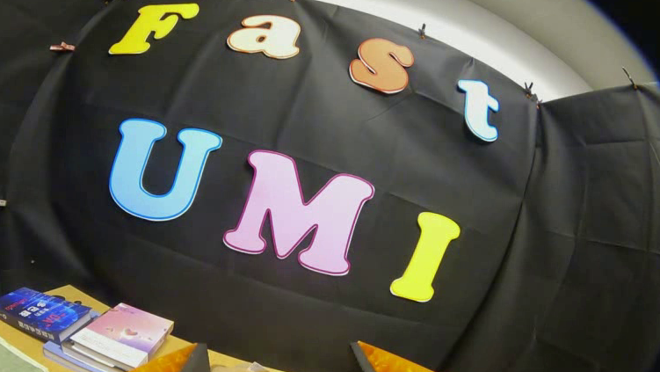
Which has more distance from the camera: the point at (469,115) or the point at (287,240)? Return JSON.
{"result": "point at (469,115)"}

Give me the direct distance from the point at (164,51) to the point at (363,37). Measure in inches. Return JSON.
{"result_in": 26.0}

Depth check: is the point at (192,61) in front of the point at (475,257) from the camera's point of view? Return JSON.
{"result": true}

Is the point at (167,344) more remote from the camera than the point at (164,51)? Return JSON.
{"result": false}

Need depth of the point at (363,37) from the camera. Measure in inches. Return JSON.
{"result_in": 35.1}

